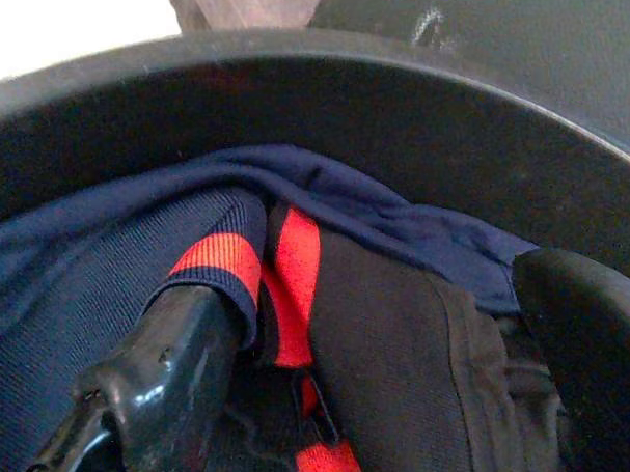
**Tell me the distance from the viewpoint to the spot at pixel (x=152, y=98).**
Maybe 4 inches.

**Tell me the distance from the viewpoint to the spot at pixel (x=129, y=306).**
Maybe 4 inches.

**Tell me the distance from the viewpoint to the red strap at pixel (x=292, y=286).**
Maybe 4 inches.

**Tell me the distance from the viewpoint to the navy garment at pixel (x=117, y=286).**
Maybe 4 inches.

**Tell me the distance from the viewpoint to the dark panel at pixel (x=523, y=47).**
Maybe 8 inches.

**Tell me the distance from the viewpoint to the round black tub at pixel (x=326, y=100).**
Maybe 5 inches.

